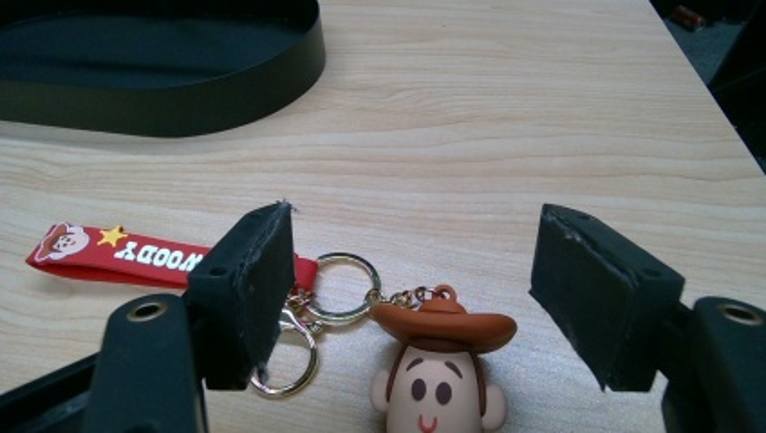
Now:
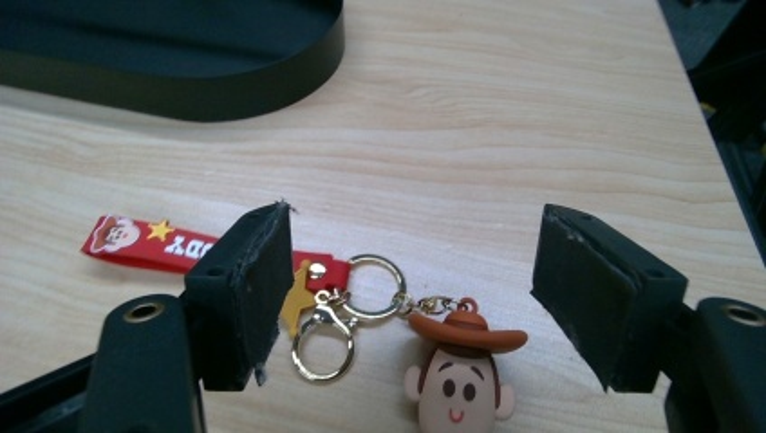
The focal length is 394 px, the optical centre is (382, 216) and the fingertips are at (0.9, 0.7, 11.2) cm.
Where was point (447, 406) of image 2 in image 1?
[417, 413]
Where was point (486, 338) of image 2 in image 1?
[463, 322]
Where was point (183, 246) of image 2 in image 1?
[135, 251]
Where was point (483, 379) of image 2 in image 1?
[461, 378]
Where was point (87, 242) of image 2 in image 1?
[33, 252]
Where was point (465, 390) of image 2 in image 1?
[438, 391]
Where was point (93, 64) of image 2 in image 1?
[65, 84]
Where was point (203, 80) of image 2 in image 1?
[172, 90]
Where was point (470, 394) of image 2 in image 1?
[444, 396]
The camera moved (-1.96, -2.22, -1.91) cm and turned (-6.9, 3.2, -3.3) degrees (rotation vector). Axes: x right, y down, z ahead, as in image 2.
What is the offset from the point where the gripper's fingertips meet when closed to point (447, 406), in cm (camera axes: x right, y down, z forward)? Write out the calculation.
In image 1: (417, 413)
Lens distortion: small
With the camera's turn undone = (417, 413) rotated by (6.9, -3.2, 3.3) degrees = (384, 357)
Parallax in x = 384 - 447 = -63 px
Pixels from centre = 384 - 382 = 2 px
Depth = (focal length · move right - pixels from centre · move ahead) / parallax = (394 · (-1.96) - 2 · (-1.91)) / (-63) = (-772.24 - (-3.82)) / (-63) = -768.42 / (-63) = 12.2 cm
Right of the camera = (x - centre x) · depth / focal length = (447 - 382) · 12.2 / 394 = 2.0 cm
Down from the camera = (y - centre y) · depth / focal length = (406 - 216) · 12.2 / 394 = 5.9 cm
From the fingertips = (right, down, depth) - fingertips = (2.0, 5.9, 12.2) - (0.9, 0.7, 11.2) = (1.1, 5.2, 1.0) cm
Would the fingertips close on that exact spot? no
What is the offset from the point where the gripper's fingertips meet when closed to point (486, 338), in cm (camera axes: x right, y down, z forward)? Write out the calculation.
In image 1: (463, 322)
Lens distortion: small
With the camera's turn undone = (463, 322) rotated by (6.9, -3.2, 3.3) degrees = (434, 275)
Parallax in y = 275 - 338 = -63 px
Pixels from centre = 275 - 216 = 59 px
Depth = (focal length · move down - pixels from centre · move ahead) / parallax = (394 · (-2.22) - 59 · (-1.91)) / (-63) = (-874.68 - (-112.69)) / (-63) = -761.99 / (-63) = 12.1 cm
Right of the camera = (x - centre x) · depth / focal length = (486 - 382) · 12.1 / 394 = 3.2 cm
Down from the camera = (y - centre y) · depth / focal length = (338 - 216) · 12.1 / 394 = 3.7 cm
From the fingertips = (right, down, depth) - fingertips = (3.2, 3.7, 12.1) - (0.9, 0.7, 11.2) = (2.3, 3.0, 0.9) cm
Would the fingertips close on that exact spot? no
